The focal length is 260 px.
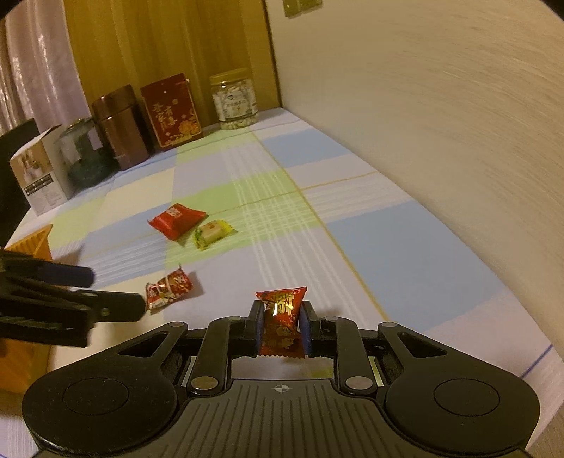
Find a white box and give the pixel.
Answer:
(38, 175)

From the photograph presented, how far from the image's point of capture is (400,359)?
0.064 m

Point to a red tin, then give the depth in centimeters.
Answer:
[173, 111], 50.8 centimeters

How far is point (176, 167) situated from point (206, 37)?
1.201 feet

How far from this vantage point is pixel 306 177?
355 millimetres

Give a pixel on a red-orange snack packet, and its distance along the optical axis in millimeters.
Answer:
[282,302], 140 millimeters

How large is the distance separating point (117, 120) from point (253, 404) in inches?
25.21

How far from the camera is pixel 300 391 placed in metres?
0.055

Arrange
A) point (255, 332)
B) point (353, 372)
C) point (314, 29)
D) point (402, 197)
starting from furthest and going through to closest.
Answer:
point (314, 29)
point (402, 197)
point (255, 332)
point (353, 372)

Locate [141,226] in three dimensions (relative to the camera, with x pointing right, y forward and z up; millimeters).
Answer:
(-197, 339, 25)

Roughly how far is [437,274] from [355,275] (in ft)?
0.251

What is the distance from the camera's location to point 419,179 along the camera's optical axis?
272 millimetres

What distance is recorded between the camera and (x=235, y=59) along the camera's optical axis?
55.0 cm

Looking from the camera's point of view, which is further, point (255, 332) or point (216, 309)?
point (216, 309)

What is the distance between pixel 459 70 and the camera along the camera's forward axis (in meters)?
0.150

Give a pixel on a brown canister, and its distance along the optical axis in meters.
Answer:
(119, 130), 0.484 meters

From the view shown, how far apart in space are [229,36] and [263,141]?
0.339 metres

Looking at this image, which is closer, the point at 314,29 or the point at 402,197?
the point at 402,197

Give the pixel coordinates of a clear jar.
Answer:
[234, 100]

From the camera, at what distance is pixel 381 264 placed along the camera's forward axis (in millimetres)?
224

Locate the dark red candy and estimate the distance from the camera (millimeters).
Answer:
[169, 287], 226 millimeters

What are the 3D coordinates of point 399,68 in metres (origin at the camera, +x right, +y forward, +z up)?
(0.132, 0.221, 0.193)

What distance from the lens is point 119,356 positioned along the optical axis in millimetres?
61
